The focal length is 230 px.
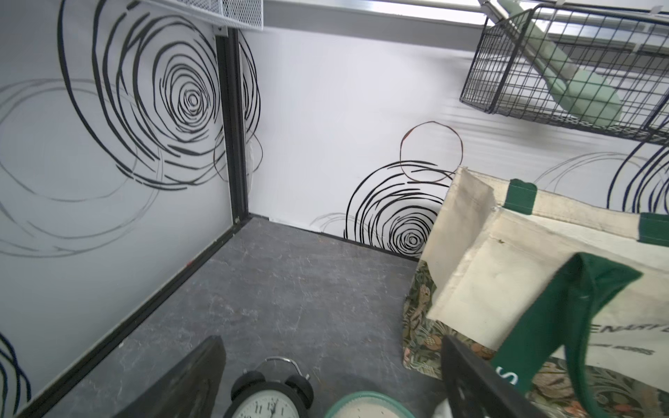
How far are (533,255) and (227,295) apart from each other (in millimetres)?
398

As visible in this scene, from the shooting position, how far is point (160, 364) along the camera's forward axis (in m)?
0.282

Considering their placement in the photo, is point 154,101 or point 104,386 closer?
point 104,386

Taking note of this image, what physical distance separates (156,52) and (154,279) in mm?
333

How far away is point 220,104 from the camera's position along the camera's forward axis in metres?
0.481

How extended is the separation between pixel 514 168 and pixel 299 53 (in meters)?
0.464

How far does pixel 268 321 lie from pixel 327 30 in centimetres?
47.6

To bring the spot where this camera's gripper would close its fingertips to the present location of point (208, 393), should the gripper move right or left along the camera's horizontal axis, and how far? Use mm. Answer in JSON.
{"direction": "left", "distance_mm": 44}

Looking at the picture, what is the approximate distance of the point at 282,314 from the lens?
1.185 ft

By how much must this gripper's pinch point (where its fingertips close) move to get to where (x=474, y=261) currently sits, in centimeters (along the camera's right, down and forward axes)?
(14.2, -0.4, 13.8)

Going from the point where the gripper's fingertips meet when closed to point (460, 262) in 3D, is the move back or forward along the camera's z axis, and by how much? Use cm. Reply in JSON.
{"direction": "forward", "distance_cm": 14.0}

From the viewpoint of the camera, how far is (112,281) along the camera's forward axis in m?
0.337

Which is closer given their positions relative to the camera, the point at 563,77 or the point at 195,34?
the point at 563,77

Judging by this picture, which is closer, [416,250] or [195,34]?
[195,34]

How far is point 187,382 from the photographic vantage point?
0.071 meters

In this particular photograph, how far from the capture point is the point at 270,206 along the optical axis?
0.604 meters

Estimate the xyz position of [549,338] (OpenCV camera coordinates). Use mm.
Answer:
(199, 109, 214)

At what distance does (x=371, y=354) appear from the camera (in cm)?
32.9

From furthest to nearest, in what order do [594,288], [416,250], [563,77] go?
[416,250] → [563,77] → [594,288]

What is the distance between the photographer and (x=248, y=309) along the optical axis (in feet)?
1.183

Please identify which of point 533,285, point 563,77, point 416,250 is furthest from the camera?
point 416,250

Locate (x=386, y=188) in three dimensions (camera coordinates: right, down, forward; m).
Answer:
(0.121, -0.048, 0.525)

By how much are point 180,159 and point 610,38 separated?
2.158 ft

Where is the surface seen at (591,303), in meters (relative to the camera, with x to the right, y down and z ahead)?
(0.199, 0.066, 0.179)

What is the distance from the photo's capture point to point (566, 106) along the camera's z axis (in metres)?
0.317

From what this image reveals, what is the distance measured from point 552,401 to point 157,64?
69.0cm

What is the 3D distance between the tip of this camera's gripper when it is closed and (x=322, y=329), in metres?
0.281
